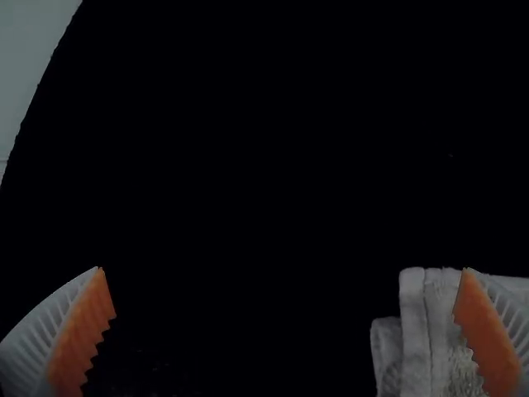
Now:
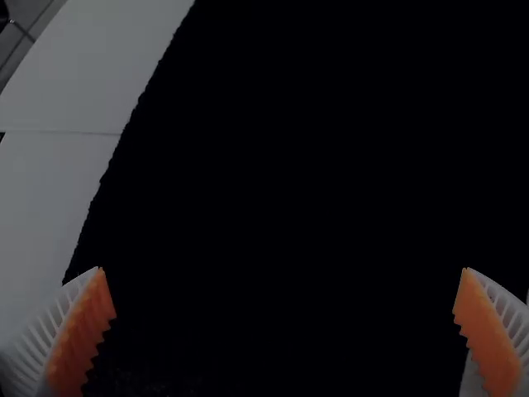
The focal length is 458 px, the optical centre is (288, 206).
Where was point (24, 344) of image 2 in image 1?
on the gripper
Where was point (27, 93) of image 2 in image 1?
out of view
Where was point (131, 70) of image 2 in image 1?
[19, 96]
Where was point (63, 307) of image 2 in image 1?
on the gripper
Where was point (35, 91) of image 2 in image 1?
out of view
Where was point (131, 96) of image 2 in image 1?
[19, 121]
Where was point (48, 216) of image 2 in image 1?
out of view
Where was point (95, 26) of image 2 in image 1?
out of view
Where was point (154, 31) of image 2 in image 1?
[39, 54]
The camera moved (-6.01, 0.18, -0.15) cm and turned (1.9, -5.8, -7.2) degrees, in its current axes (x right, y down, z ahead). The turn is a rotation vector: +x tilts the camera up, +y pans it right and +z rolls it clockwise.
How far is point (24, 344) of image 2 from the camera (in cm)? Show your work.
In image 1: it moves with the camera, so can't triangulate
Depth ≈ 8.8 cm
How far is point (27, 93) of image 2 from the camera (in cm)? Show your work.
In image 1: out of view, so can't triangulate
Depth ≈ 36.8 cm
